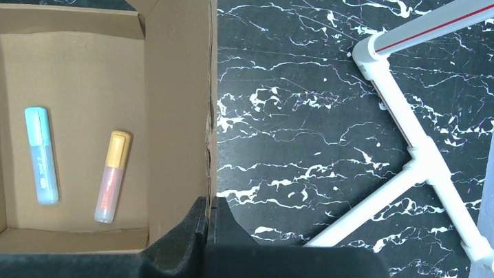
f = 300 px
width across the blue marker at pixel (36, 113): 0.9in
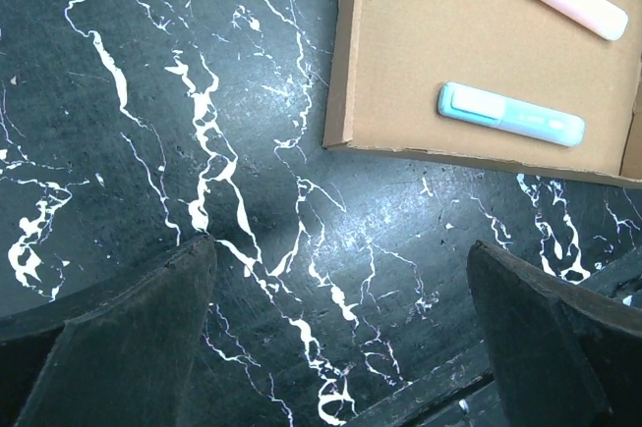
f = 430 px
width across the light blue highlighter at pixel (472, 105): 0.9in
